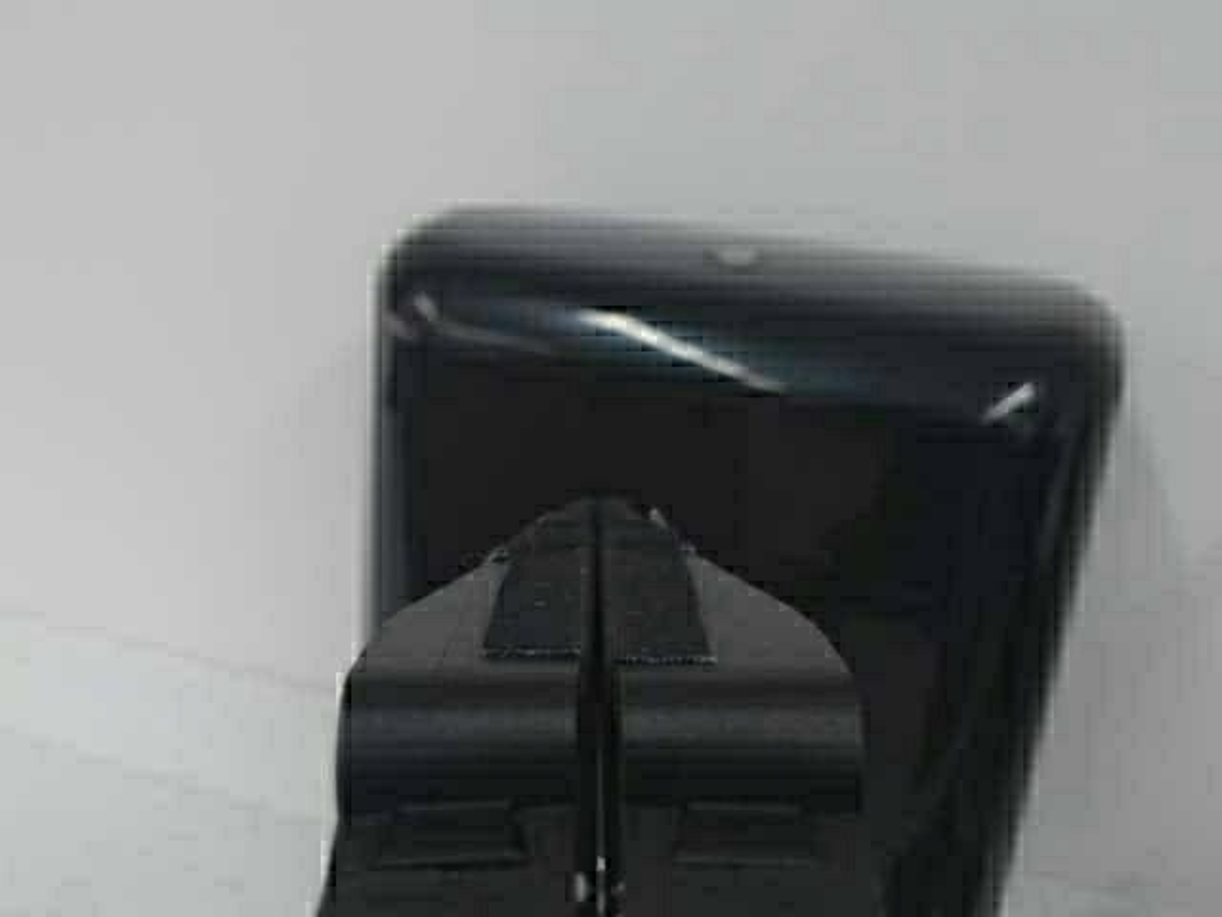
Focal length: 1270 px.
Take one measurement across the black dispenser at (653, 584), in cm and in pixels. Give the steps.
True span ~ 29.4 cm
Opposite edges: (373, 557), (1063, 625)
Span in pixels = sqrt((1063 - 373)**2 + (625 - 557)**2) = 693 px
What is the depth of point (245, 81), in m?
0.685
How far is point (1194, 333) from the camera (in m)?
0.585
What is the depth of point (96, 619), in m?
0.844
